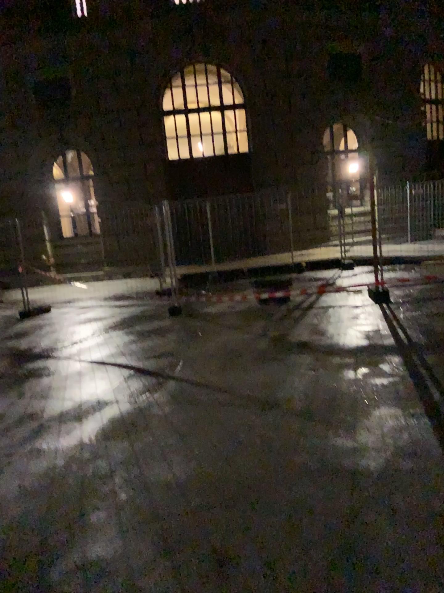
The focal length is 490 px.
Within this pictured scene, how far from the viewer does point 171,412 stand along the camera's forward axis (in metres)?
3.99

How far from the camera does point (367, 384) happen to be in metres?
4.30

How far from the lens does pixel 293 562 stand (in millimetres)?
2076

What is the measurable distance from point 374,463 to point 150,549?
137 centimetres

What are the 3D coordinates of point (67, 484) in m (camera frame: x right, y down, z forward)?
(-0.93, 1.17, 2.98)

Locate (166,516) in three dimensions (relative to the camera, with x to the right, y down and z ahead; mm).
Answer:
(-277, 1151, 2510)

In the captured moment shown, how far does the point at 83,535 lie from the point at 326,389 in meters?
2.46

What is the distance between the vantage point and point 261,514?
2.46 m

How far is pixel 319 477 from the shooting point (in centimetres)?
277

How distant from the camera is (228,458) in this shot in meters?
3.10

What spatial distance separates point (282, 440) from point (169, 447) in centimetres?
77

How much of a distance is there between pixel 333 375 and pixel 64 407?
2456 mm

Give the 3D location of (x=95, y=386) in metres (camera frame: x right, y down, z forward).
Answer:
(-1.24, 0.95, 4.83)

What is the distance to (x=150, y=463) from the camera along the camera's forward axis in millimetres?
3135

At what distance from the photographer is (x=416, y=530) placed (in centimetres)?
223

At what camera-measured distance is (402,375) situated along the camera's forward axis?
444 cm
